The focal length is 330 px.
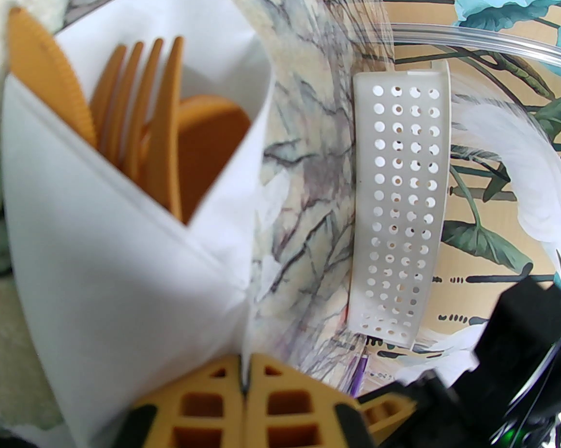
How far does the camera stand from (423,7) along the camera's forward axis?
48.2 cm

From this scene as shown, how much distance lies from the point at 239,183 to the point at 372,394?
142 millimetres

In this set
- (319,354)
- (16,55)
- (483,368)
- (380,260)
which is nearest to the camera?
(16,55)

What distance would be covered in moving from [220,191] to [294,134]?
95mm

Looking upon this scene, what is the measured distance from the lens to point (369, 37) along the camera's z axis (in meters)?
0.31

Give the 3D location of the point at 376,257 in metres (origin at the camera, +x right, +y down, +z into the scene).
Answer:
(0.091, 0.032, 0.295)

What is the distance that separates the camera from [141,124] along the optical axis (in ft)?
0.17

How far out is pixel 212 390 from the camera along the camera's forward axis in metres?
0.07

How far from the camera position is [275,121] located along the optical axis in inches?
5.21

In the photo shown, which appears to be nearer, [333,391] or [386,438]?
[333,391]

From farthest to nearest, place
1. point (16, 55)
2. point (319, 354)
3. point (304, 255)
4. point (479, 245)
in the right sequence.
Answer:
point (479, 245), point (319, 354), point (304, 255), point (16, 55)

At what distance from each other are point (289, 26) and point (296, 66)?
2.1 cm

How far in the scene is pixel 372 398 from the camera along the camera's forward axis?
0.481 feet

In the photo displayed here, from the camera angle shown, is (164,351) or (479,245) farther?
(479,245)

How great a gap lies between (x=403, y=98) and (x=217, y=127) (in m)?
0.20

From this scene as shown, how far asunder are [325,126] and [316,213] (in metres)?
0.05

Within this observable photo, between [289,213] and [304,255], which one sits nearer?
[289,213]

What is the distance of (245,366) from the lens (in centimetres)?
7.9

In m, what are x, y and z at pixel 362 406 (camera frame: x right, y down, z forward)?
(0.045, 0.094, 0.142)

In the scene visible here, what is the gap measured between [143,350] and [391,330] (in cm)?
31.1

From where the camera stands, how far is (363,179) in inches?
10.71

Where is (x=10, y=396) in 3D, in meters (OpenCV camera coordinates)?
(-0.056, 0.039, 0.042)

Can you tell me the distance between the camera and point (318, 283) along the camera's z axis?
220 mm
